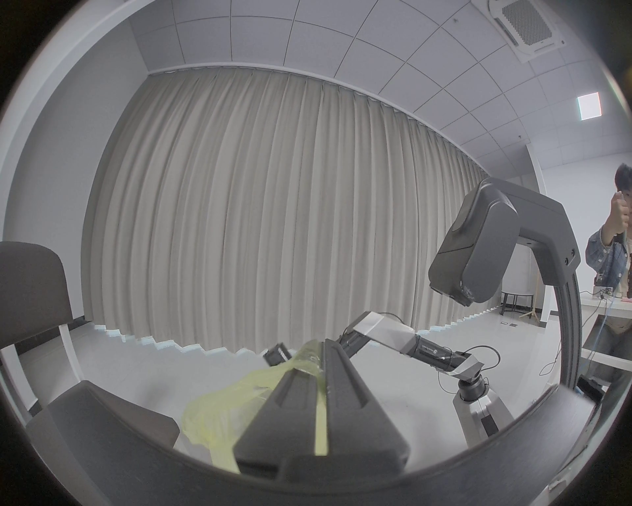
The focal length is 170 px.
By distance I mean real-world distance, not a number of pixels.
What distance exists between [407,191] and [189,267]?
7.008ft

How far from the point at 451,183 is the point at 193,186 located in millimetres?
2996

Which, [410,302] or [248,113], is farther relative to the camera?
[410,302]

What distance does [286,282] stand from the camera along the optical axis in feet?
4.191

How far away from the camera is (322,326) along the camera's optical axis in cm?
134.3

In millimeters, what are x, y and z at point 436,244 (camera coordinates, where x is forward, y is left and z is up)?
(1703, -1386, 98)

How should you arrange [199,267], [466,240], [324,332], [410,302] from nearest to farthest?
[466,240] < [199,267] < [324,332] < [410,302]

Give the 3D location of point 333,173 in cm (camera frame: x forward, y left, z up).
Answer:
(139.5, -15.7, 69.3)

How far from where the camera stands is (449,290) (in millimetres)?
122

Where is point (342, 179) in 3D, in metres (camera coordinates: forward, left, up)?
(1.413, -0.239, 0.647)

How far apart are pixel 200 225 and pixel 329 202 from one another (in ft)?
3.401

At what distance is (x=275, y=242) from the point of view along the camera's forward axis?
1.264 m

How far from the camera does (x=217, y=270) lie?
1188 mm

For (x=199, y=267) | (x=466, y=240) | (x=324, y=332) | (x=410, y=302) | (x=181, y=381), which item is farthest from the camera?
(x=410, y=302)

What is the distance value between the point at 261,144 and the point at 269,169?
26.0 centimetres

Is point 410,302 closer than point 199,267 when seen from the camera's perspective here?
No

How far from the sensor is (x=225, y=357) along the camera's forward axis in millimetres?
1097

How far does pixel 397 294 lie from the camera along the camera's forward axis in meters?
1.521

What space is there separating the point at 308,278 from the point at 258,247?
447mm

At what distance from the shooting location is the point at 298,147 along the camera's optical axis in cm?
133.8

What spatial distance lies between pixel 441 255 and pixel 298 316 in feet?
4.145

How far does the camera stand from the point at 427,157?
1.784 meters

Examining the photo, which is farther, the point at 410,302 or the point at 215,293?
the point at 410,302
